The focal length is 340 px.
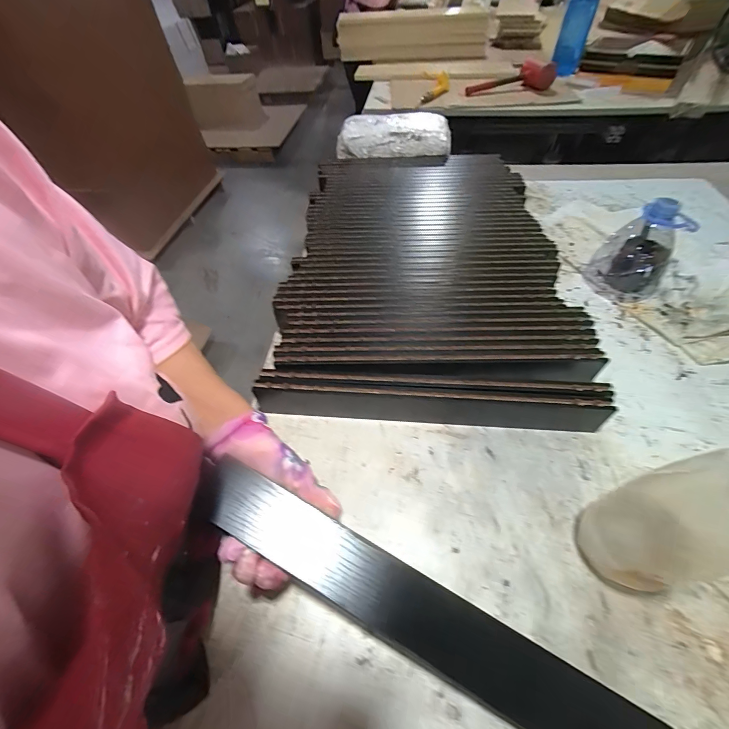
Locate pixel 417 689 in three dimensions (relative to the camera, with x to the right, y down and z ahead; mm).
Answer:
(42, 256, 270)

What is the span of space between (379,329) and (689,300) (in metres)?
0.476

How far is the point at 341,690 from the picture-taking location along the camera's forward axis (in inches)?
10.68

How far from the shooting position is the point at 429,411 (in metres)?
0.398

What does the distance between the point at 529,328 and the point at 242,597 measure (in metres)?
0.427

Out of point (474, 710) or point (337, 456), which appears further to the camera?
point (337, 456)

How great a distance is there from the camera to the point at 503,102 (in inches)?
49.65

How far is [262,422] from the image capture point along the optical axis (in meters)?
0.341

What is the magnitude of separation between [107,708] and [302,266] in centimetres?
49.9

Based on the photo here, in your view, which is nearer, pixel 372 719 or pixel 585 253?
pixel 372 719

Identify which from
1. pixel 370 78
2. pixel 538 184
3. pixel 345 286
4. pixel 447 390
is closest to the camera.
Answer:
pixel 447 390

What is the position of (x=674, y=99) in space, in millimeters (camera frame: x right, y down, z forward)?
(972, -833, 1079)

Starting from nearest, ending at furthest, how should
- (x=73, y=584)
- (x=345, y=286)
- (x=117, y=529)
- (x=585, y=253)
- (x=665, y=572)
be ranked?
1. (x=73, y=584)
2. (x=117, y=529)
3. (x=665, y=572)
4. (x=345, y=286)
5. (x=585, y=253)

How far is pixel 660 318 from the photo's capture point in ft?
1.625

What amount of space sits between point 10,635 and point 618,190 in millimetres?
1021

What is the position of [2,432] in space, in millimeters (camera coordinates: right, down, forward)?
(-140, 27, 133)

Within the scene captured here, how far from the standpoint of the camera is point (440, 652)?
0.814ft

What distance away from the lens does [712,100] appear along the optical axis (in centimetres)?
104.9

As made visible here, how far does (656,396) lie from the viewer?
1.406 feet

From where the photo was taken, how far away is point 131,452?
17.9 centimetres

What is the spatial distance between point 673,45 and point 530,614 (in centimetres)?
188.6

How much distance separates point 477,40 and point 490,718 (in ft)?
7.664

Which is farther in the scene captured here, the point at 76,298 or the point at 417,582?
the point at 417,582
